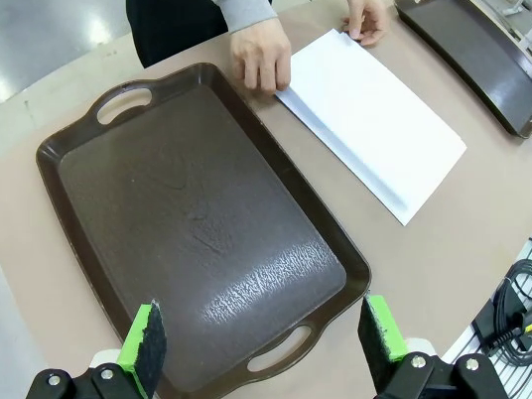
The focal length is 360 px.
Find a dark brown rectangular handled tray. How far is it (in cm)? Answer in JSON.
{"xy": [185, 208], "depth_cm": 44.0}
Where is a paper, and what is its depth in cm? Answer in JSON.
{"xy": [385, 134], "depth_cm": 52.5}
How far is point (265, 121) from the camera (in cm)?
50.2
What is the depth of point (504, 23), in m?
2.435
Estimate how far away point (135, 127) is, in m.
0.469
